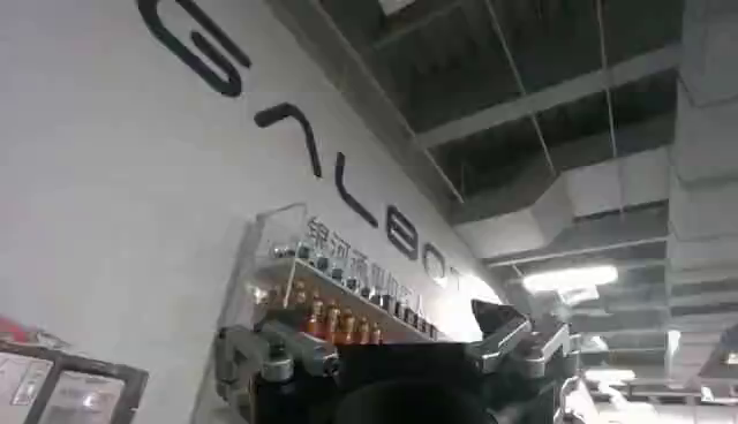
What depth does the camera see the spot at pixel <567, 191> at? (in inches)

92.6in.

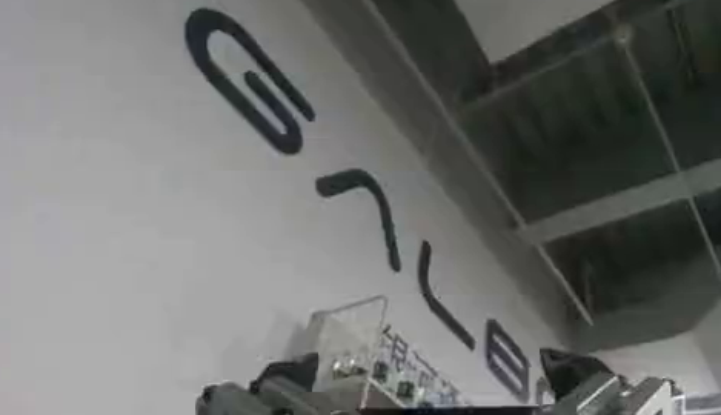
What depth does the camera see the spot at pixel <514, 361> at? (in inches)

74.7in.

